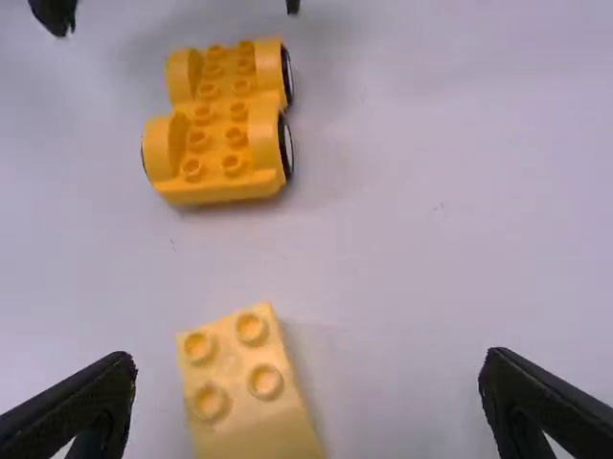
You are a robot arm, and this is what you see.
To line up with the yellow block, the gripper must shift left.
The TCP, moving up or down in the tool frame to center on the yellow block, needs to go 15mm down.
